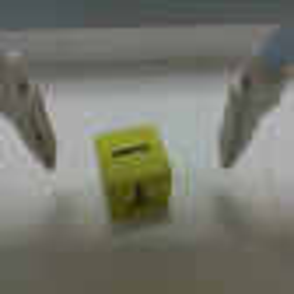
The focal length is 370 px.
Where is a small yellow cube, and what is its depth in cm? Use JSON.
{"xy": [134, 169], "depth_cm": 17.6}
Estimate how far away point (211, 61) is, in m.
0.28
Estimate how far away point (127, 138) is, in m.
0.19
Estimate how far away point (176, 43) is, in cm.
27.2
